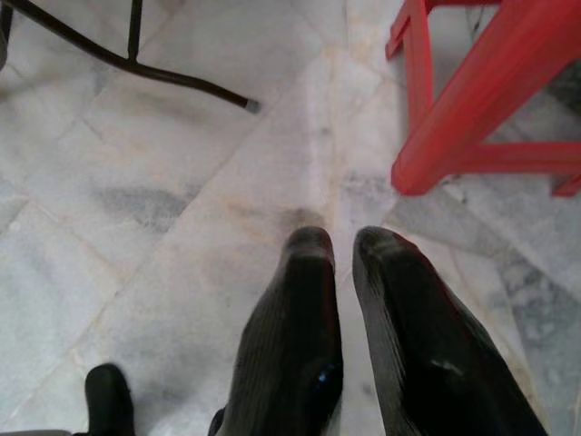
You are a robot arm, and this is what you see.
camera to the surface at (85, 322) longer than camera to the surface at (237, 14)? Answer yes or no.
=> no
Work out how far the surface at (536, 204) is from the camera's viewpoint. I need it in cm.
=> 69.7 cm
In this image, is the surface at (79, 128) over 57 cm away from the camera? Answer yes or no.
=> yes
